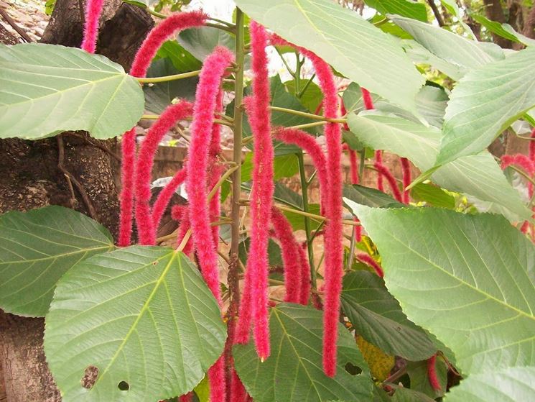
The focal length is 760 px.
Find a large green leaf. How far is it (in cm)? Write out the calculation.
Position in the image: (449, 174)
Edges: (350, 115), (529, 211)
Span in pixels = sqrt((529 - 350)^2 + (211 - 115)^2) = 203 px
Actual span ≈ 20.3 cm
Distance from the camera = focal length * actual span / span in pixels = 760 * 20.3 / 203 = 76.0 cm
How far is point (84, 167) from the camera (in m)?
0.939
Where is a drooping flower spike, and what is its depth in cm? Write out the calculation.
Position in the image: (329, 210)
Edges: (323, 60), (335, 374)
Span in pixels = sqrt((335 - 323)^2 + (374 - 60)^2) = 314 px
Actual span ≈ 29.2 cm
Distance from the camera = focal length * actual span / span in pixels = 760 * 29.2 / 314 = 70.7 cm
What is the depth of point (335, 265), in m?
0.701
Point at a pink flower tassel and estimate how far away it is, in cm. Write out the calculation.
Position in the image: (260, 200)
Edges: (260, 27), (260, 358)
Span in pixels = 358 - 27 = 331 px
Actual span ≈ 28.7 cm
Distance from the camera = focal length * actual span / span in pixels = 760 * 28.7 / 331 = 65.9 cm
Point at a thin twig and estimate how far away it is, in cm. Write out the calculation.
Position in the image: (74, 179)
Edges: (56, 136), (95, 220)
Span in pixels = sqrt((95 - 56)^2 + (220 - 136)^2) = 93 px
Actual span ≈ 11.0 cm
Distance from the camera = focal length * actual span / span in pixels = 760 * 11.0 / 93 = 89.9 cm
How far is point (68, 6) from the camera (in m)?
0.902
